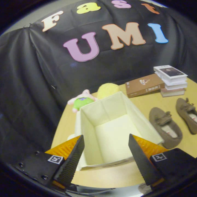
1. Estimate the real-world distance between the brown book located at x=145, y=85 and the cream fabric storage box located at x=143, y=122.
roughly 39.9 cm
2. Estimate the real-world distance between pixel x=132, y=61 and pixel x=48, y=120.
roughly 102.9 cm
3. Estimate the real-world distance between pixel x=152, y=148 and pixel x=48, y=125.
roughly 90.7 cm
4. Estimate the real-world distance between pixel x=80, y=137 and pixel x=55, y=58.
roughly 89.0 cm
5. Tell me the distance from the viewpoint to the cream fabric storage box located at x=143, y=122.
roughly 20.9 cm
